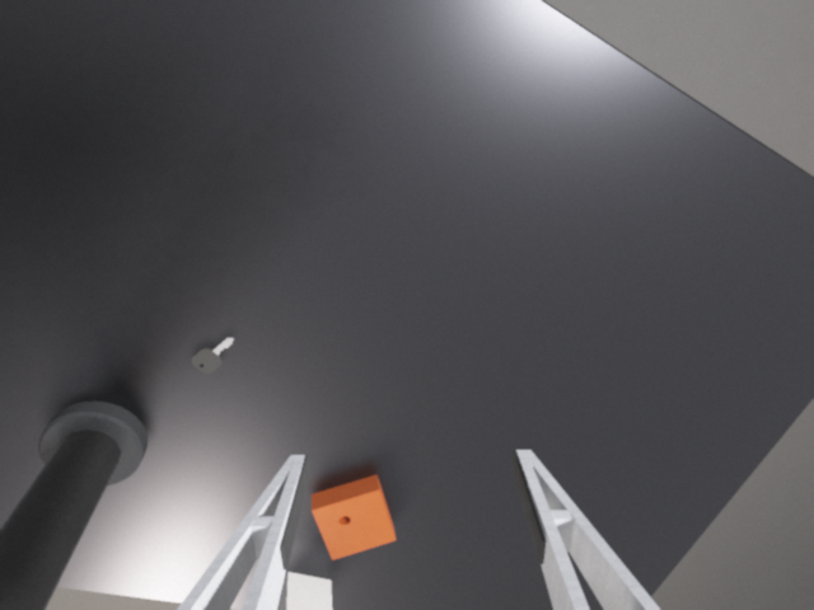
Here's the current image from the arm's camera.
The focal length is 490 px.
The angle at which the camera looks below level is 64 deg.
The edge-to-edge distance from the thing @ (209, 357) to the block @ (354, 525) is 192 millimeters.
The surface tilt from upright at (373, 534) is 90 deg.
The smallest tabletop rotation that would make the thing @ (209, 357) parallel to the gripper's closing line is 37 deg.
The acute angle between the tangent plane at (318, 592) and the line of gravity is 0 deg.
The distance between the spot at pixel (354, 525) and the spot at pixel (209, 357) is 257 millimeters.
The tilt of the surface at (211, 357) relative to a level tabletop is 2 deg.
